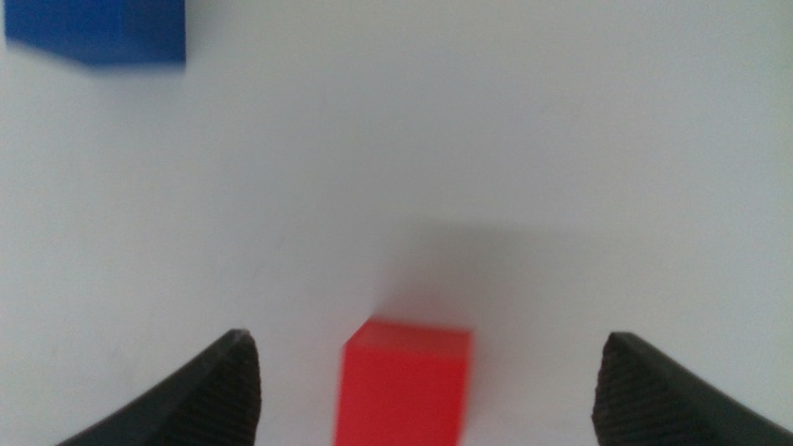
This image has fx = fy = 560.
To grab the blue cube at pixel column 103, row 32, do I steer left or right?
That's left.
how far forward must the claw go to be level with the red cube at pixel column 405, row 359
Something like 72 mm.
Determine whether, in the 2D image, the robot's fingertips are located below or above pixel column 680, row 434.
The robot's fingertips appear above pixel column 680, row 434 in the 2D image.
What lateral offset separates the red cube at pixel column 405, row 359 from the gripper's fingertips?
Approximately 4 mm to the left.
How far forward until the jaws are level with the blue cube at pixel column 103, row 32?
About 129 mm along the axis.
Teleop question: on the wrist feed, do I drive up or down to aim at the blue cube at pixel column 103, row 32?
Shift up, then it points at the blue cube at pixel column 103, row 32.
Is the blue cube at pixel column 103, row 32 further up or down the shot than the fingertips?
In the shot, the blue cube at pixel column 103, row 32 appears further up.
